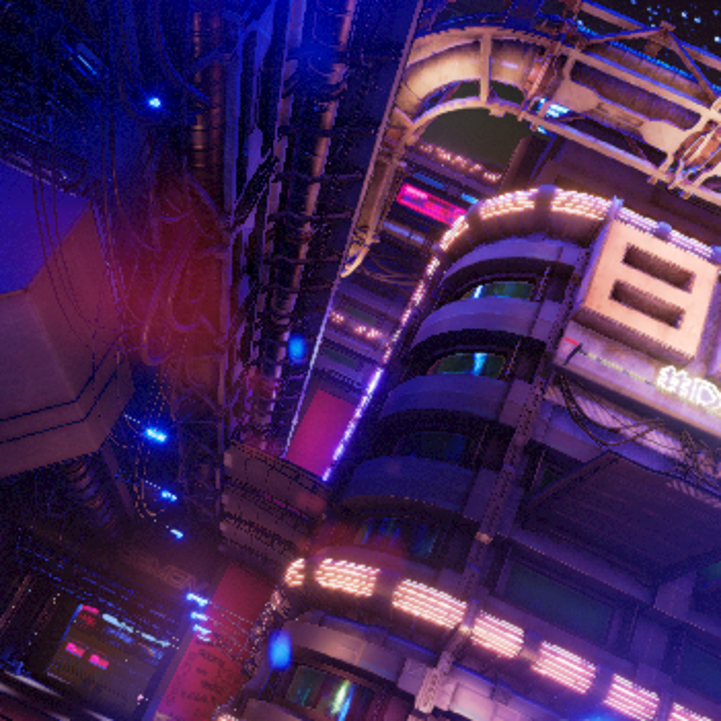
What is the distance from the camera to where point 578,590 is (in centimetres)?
1758

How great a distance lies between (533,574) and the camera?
57.8 feet

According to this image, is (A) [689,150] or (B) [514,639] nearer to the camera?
(B) [514,639]

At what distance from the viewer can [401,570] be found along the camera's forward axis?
53.9 feet

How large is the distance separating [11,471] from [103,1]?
1439 centimetres

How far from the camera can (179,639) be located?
36933mm

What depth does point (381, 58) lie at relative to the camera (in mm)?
15742

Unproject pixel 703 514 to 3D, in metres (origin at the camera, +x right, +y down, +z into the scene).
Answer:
(7.30, 3.45, 14.63)

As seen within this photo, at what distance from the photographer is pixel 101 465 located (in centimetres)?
3000

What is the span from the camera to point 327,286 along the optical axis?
2301cm

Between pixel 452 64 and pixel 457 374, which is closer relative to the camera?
pixel 457 374

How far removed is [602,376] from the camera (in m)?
19.0

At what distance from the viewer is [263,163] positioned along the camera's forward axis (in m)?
16.4

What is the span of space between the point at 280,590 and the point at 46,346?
33.5 ft

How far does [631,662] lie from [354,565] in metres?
7.50

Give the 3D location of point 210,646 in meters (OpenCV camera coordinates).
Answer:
(-8.72, 16.66, 35.27)

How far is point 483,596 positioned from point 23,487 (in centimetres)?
3383

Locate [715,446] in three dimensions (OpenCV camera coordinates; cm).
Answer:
(973, 260, 1926)

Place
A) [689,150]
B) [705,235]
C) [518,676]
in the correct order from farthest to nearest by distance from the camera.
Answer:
[705,235] → [689,150] → [518,676]

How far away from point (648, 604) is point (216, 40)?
1629 centimetres

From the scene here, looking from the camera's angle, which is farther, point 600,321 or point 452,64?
point 452,64

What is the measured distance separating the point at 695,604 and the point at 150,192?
54.4 ft

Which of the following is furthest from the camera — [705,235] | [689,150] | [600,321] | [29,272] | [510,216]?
[705,235]
